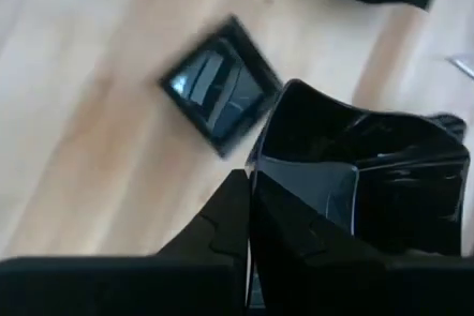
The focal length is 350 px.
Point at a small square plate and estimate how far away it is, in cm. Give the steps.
Location: (222, 84)
Edge pixels: (195, 48), (257, 120)
Size in pixels = sqrt((257 - 195)**2 + (120 - 48)**2) = 95 px
True size ~ 6.2 cm
Depth = focal length * true size / size in pixels = 350 * 6.2 / 95 = 22.8 cm
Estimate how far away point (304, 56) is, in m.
0.24
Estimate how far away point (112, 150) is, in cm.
20.0
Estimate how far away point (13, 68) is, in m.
0.18
